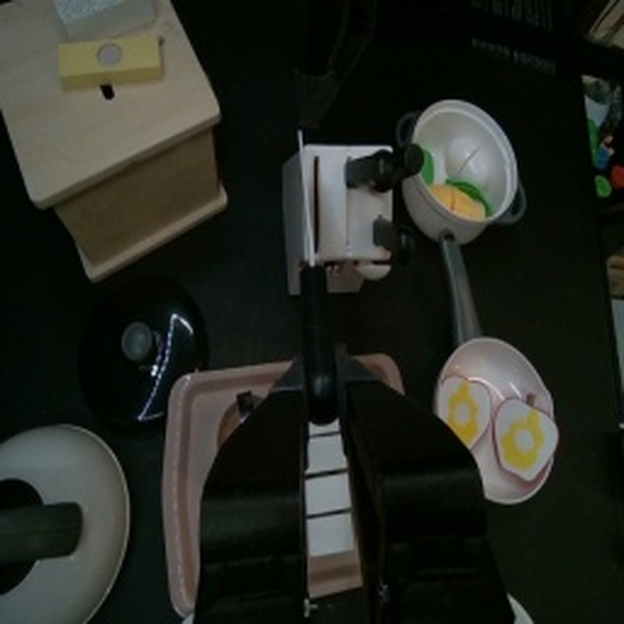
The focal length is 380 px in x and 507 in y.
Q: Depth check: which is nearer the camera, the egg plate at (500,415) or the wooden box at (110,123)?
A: wooden box
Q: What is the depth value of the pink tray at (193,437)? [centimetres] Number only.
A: 33.4
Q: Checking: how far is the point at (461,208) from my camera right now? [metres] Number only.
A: 0.392
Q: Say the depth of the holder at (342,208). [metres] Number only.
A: 0.294
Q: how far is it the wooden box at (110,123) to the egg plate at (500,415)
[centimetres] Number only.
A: 38.3
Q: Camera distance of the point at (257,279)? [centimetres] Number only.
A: 38.6
